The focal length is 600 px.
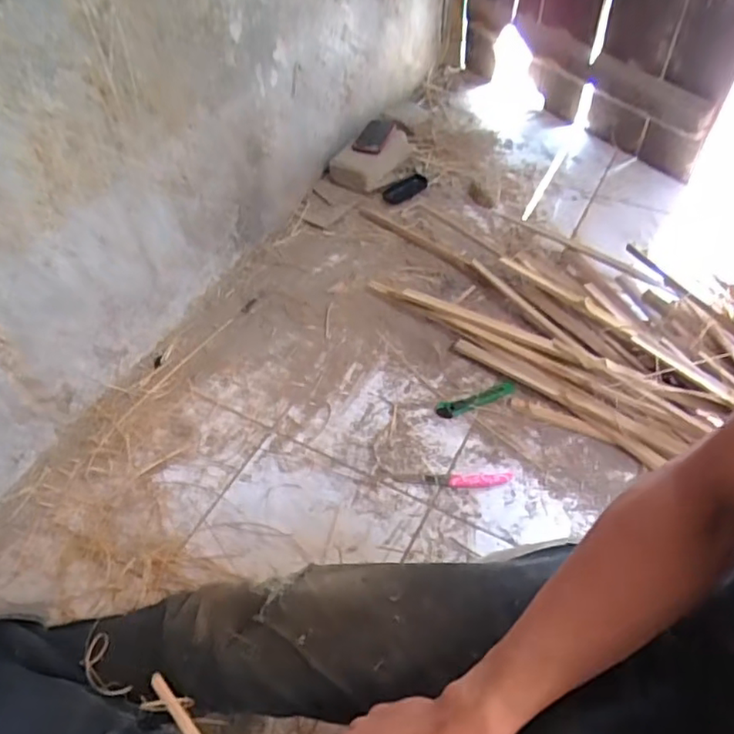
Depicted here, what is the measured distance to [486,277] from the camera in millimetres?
1184

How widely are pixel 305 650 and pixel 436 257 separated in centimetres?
87.3

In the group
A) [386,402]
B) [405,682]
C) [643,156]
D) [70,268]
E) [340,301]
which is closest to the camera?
[405,682]

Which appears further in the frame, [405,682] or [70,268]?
[70,268]

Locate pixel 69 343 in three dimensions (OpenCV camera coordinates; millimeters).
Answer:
(-478, -38, 966)

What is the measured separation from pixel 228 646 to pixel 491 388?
634mm

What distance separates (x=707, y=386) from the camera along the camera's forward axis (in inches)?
35.73

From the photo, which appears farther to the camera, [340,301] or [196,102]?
[340,301]

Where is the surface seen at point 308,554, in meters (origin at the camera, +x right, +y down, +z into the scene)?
(-0.085, 0.274, 0.875)

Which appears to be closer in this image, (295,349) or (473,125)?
(295,349)

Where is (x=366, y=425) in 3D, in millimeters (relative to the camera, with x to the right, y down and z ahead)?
(-1, 98, 1014)

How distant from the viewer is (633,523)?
41.8 cm

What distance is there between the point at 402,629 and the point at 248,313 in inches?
30.99

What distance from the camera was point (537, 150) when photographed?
1495 millimetres

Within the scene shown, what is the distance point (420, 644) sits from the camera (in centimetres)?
51.5

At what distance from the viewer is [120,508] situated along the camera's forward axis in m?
0.930

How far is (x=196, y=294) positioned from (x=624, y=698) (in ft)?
3.287

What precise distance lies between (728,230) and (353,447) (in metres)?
1.163

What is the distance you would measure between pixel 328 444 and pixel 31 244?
1.738 feet

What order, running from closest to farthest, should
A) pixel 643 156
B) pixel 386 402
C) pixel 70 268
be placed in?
pixel 70 268
pixel 386 402
pixel 643 156

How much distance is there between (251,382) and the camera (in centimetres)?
108.3

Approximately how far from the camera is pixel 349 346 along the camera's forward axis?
1.118 m

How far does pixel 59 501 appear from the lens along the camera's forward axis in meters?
0.932
